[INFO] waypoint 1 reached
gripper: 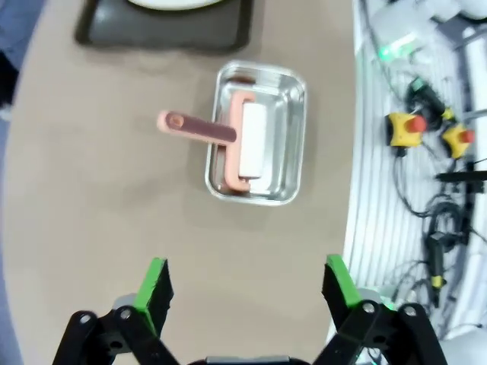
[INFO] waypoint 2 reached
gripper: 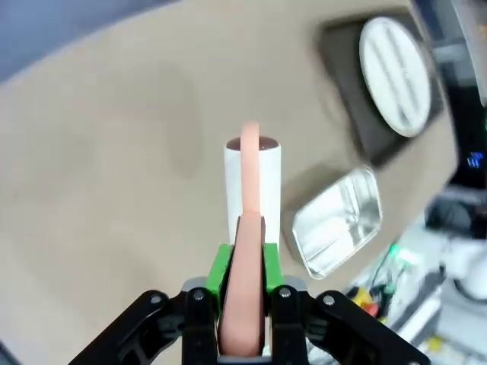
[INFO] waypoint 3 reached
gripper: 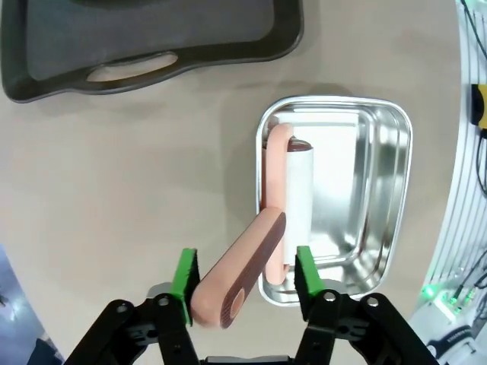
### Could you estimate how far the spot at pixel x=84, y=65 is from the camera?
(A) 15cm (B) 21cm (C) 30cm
B

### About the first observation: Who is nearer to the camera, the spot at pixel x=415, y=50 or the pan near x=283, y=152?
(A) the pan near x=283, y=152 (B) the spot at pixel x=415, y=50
A

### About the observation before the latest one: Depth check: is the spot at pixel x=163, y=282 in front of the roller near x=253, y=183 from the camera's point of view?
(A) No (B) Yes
A

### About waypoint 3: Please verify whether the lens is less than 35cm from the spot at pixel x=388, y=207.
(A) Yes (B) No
A

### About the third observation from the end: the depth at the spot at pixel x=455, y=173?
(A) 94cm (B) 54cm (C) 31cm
B

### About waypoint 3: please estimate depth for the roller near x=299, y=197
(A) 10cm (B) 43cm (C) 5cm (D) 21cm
D

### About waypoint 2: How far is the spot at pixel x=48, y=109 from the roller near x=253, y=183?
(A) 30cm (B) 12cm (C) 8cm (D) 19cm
A

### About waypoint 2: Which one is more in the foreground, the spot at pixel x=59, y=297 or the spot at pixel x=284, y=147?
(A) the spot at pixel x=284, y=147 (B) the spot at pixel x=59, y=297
B

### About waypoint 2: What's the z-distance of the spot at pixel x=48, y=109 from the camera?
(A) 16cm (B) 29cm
B

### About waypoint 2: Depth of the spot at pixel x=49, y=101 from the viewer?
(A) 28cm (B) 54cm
A

